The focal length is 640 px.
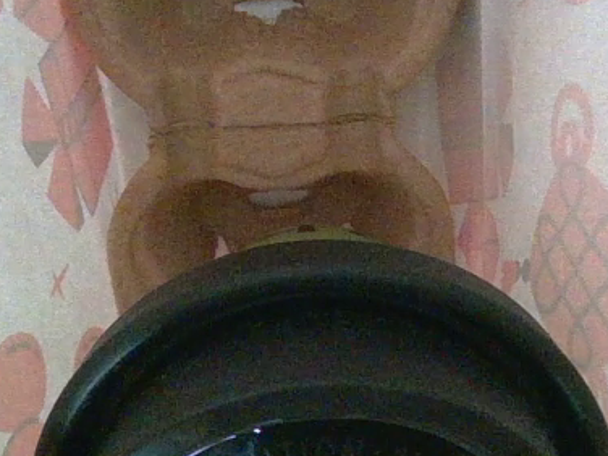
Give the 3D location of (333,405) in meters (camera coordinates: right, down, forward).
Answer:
(0.003, 0.019, 0.068)

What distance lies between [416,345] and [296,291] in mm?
17

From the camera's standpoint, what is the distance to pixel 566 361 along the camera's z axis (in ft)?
0.276

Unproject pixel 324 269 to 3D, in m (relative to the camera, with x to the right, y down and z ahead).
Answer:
(0.003, 0.005, 0.081)

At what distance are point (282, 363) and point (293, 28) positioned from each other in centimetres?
13.5

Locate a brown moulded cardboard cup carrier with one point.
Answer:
(269,75)

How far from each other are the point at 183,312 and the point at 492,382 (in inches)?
1.56

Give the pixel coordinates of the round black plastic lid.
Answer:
(325, 430)

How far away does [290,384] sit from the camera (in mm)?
68

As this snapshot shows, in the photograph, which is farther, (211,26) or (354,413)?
(211,26)

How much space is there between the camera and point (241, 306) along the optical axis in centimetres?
8.1

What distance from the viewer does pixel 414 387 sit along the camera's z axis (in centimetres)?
6.9

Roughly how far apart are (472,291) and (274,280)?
2.6 centimetres

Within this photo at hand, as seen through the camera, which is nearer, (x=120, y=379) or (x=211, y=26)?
(x=120, y=379)

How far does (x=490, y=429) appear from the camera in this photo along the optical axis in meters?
0.069

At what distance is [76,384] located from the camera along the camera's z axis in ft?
0.274

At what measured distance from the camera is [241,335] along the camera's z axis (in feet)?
0.260

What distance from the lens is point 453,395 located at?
69mm
